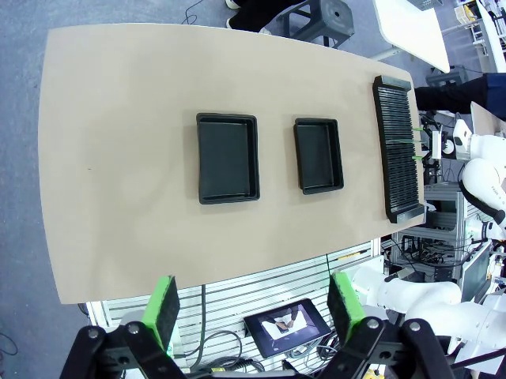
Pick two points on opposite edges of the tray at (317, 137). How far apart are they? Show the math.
Actual size ≈ 19.3 cm
Edges: (315, 118), (322, 192)
Size in pixels = √((322 - 315)² + (192 - 118)²) = 74 px
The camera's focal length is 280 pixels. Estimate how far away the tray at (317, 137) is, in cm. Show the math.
Distance from the camera = focal length · actual size / size in pixels = 280 · 19.3 / 74 = 73.0 cm
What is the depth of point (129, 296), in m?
0.540
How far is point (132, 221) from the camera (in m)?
0.542
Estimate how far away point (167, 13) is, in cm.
134.7
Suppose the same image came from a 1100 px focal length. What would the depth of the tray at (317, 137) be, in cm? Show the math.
Distance from the camera = focal length · actual size / size in pixels = 1100 · 19.3 / 74 = 286.9 cm
